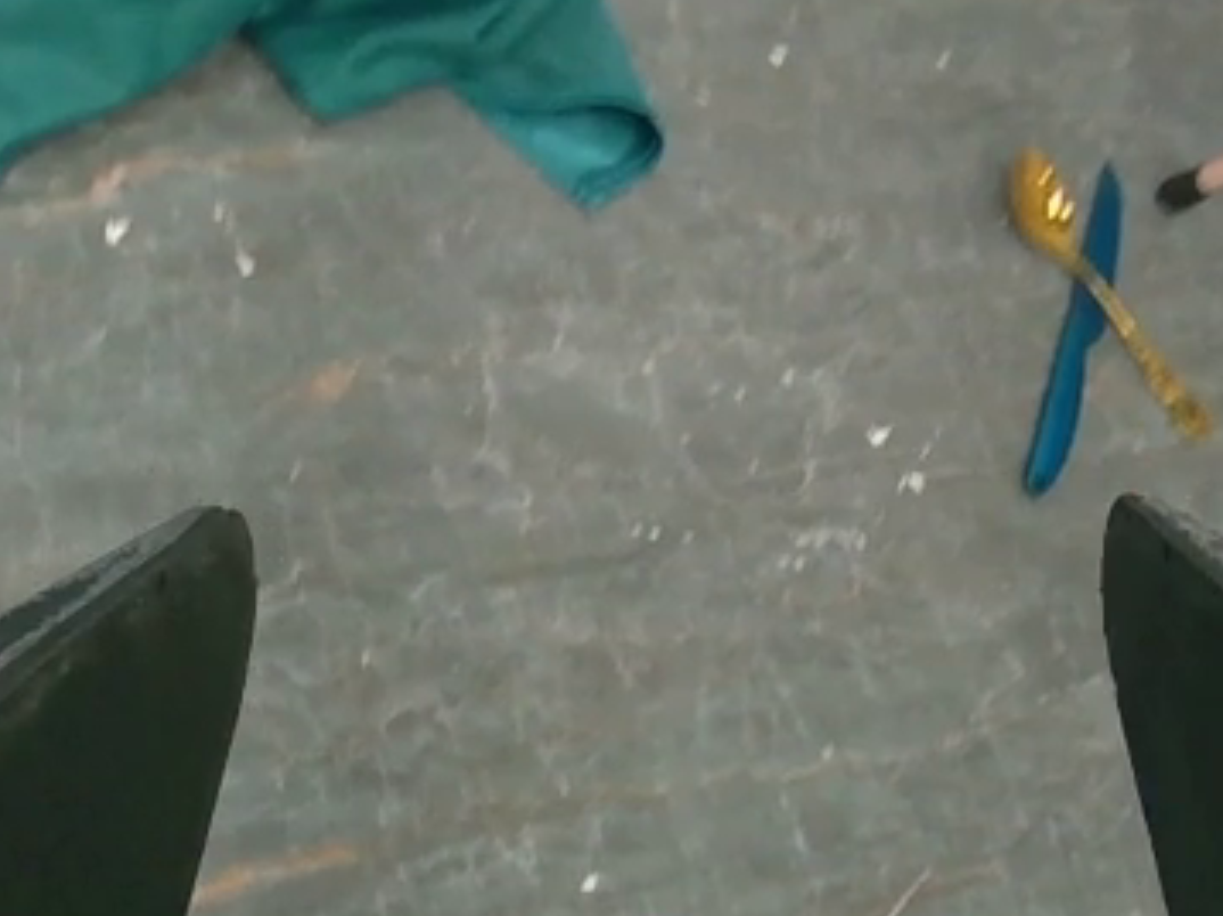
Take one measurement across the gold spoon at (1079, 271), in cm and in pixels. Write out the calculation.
True size ≈ 15.0 cm
Endpoints: (1014, 165), (1180, 432)
Size in the image = √((1180 - 1014)² + (432 - 165)²) = 314 px
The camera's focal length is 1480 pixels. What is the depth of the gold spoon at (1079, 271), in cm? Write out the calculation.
Depth = focal length · true size / size in the image = 1480 · 15.0 / 314 = 70.7 cm
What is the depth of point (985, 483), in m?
0.640
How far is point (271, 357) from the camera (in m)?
0.542
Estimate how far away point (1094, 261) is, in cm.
73.2
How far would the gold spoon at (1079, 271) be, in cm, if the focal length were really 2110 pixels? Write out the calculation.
Depth = focal length · true size / size in the image = 2110 · 15.0 / 314 = 100.8 cm
